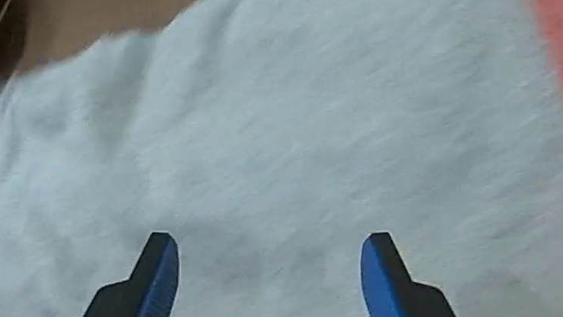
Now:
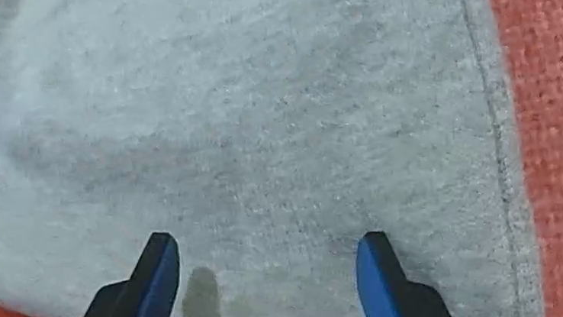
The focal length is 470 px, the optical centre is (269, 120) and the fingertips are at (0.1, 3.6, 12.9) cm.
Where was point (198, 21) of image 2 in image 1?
[322, 140]
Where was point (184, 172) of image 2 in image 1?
[314, 271]
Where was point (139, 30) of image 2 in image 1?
[270, 146]
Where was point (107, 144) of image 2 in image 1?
[246, 245]
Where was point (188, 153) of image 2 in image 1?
[319, 256]
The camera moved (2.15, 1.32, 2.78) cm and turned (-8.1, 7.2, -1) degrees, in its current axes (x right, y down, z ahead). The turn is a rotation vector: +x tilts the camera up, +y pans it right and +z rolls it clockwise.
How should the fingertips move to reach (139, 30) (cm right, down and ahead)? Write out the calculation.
Same point in image 1: (270, 146)
Lens distortion: small
With the camera's turn undone = (270, 146) rotated by (8.1, -7.2, 1) degrees = (211, 79)
Parallax in x = 211 - 139 = 72 px
Pixels from centre = 211 - 269 = -58 px
Depth = (focal length * move right - pixels from centre * move ahead) / parallax = (470 * 2.15 - (-58) * 2.78) / 72 = (1010.5 - (-161.24)) / 72 = 1171.74 / 72 = 16.3 cm
Right of the camera: about -4.7 cm
Down from the camera: about -3.2 cm
Offset = (right, down, depth) - fingertips = (-4.7, -3.2, 16.3) - (0.1, 3.6, 12.9) = (-4.8, -6.8, 3.4) cm
Between the fingers? no
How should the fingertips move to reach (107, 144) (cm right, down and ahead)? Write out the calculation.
Same point in image 1: (246, 245)
Lens distortion: small
With the camera's turn undone = (246, 245) rotated by (8.1, -7.2, 1) degrees = (186, 176)
Parallax in x = 186 - 107 = 79 px
Pixels from centre = 186 - 269 = -83 px
Depth = (focal length * move right - pixels from centre * move ahead) / parallax = (470 * 2.15 - (-83) * 2.78) / 79 = (1010.5 - (-230.74)) / 79 = 1241.24 / 79 = 15.7 cm
Right of the camera: about -5.6 cm
Down from the camera: about 0.8 cm
Offset = (right, down, depth) - fingertips = (-5.6, 0.8, 15.7) - (0.1, 3.6, 12.9) = (-5.7, -2.8, 2.8) cm
Between the fingers? no
